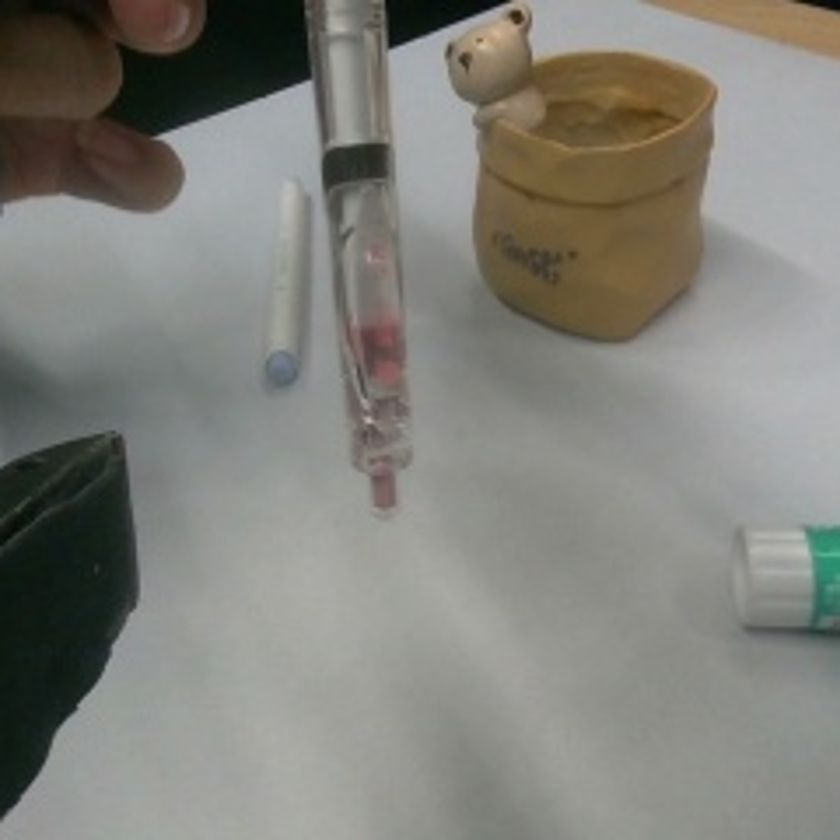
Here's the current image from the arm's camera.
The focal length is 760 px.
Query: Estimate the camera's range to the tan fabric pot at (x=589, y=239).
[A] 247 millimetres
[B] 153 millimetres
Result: [A]
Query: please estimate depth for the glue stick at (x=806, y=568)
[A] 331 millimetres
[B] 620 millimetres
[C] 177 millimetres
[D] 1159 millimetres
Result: [C]
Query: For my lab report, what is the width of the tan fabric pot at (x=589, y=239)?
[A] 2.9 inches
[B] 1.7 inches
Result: [A]
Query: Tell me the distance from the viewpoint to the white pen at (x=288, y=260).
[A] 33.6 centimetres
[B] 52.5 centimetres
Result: [A]
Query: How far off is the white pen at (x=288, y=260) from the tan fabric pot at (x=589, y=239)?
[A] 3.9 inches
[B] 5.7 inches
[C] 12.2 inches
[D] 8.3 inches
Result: [B]
